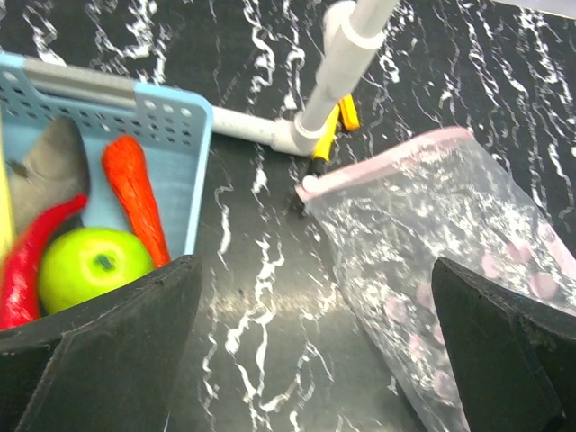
Input: Give the horizontal offset in the image from the fingertips to the grey fish @ (49, 177). I need it in mm.
Output: Estimate: 215 mm left.
Input: Q: how far are the fingertips from the red chili @ (17, 306)? I need it in mm.
Output: Around 220 mm, I'd say.
Input: Determine whether the green apple @ (96, 258) is within 390 mm of the end-effector fingertips. Yes or no?
Output: Yes.
Input: Sideways move to line up with the light-blue basket @ (114, 105), please. I need it in mm.
Output: 173 mm left, roughly.
